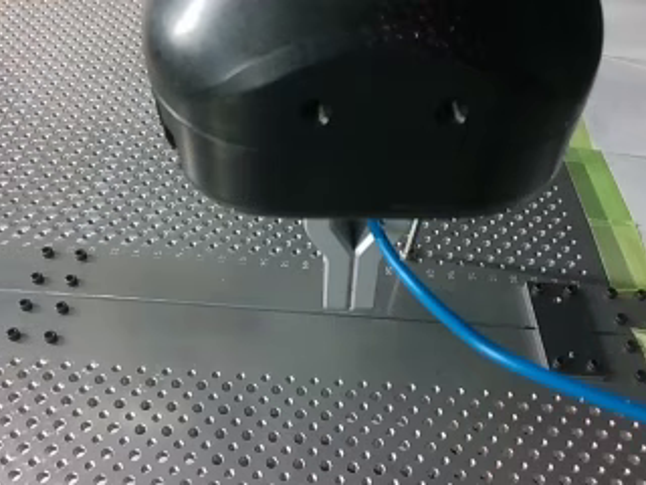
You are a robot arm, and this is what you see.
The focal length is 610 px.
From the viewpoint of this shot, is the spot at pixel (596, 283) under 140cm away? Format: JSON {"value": true}
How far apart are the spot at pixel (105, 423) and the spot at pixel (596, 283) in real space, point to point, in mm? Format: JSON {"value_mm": 459}
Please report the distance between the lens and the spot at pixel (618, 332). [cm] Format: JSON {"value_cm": 56.1}
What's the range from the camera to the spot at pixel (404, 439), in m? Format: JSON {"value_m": 0.469}
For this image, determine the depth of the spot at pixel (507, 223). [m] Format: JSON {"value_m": 0.644}
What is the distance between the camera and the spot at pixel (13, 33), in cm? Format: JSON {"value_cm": 79.9}
